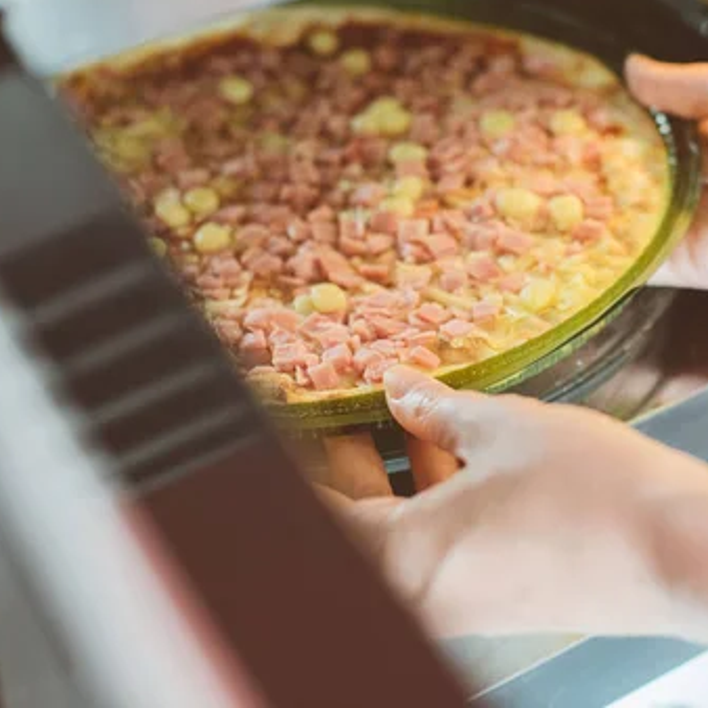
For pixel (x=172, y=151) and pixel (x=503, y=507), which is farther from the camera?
pixel (x=172, y=151)
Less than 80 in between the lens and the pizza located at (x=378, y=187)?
Yes.
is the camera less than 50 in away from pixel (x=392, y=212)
Yes.
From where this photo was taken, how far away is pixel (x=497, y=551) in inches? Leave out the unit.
26.7
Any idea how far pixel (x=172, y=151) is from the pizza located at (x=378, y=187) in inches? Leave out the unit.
3.9
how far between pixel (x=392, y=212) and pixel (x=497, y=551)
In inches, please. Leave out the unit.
11.2
